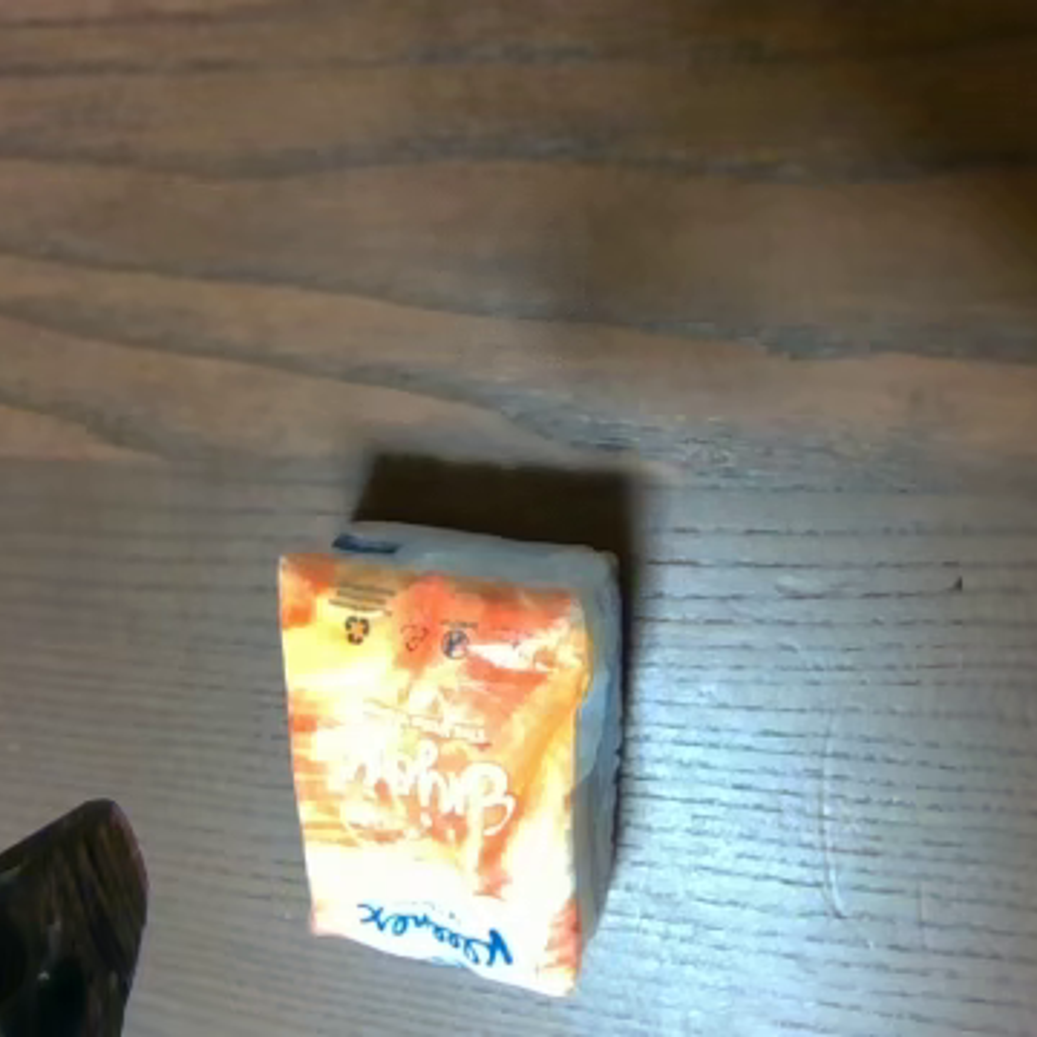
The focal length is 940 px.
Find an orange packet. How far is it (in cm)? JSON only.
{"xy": [450, 661], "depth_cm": 14.2}
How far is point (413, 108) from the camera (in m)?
0.150
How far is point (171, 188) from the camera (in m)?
0.164
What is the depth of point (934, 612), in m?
0.152
